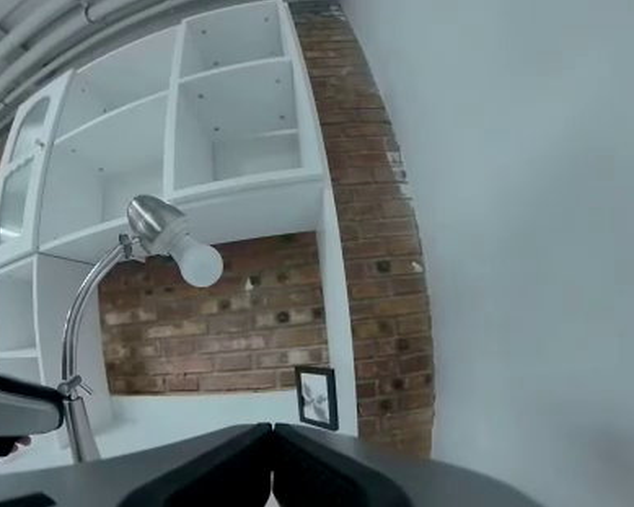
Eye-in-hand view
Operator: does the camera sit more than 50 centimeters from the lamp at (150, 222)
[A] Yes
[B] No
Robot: [B]
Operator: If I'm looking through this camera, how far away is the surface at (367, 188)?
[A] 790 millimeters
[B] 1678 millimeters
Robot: [A]
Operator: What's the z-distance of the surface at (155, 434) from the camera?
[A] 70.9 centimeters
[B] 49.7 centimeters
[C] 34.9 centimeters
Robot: [B]
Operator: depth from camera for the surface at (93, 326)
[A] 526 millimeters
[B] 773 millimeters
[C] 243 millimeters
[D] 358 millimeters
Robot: [A]
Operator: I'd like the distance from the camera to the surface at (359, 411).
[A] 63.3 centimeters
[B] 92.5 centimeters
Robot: [A]
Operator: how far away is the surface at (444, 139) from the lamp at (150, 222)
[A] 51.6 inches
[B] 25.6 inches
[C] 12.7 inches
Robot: [B]
